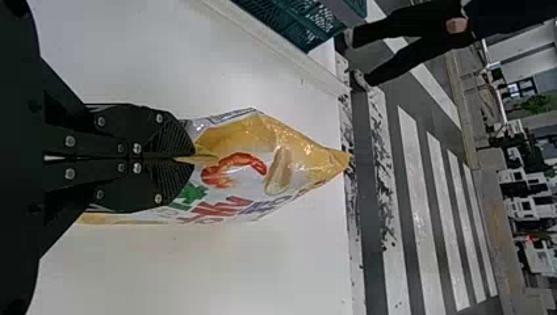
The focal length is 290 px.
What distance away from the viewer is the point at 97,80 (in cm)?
32.7

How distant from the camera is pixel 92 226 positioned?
0.939 ft

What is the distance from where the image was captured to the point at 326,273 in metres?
0.532

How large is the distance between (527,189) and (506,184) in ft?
1.416

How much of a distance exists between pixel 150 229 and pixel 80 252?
0.068 meters

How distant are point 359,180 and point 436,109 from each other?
3244 mm

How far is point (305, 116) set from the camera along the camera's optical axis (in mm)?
605

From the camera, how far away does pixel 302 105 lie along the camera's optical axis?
60.5 cm

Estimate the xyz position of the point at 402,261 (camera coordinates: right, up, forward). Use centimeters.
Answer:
(105.3, -93.0, 249.8)

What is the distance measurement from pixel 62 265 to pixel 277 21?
506 mm

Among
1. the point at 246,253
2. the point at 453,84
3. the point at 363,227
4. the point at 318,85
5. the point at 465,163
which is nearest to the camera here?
the point at 246,253

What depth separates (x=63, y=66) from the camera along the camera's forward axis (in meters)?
0.305

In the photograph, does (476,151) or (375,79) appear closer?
(375,79)

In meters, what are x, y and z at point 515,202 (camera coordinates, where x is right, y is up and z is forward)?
(5.940, -1.189, 7.221)

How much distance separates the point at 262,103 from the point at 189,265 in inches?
11.63

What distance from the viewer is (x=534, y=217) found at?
7.126 meters

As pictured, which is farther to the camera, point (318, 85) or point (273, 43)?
point (318, 85)

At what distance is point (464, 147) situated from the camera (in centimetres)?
566.6

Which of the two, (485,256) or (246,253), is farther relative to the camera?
(485,256)

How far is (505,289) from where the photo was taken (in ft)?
16.370

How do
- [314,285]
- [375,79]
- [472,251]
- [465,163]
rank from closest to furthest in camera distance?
[314,285], [375,79], [472,251], [465,163]

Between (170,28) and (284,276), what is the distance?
417 mm

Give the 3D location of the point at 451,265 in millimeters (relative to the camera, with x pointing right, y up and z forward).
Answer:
(2039, -1330, 3430)
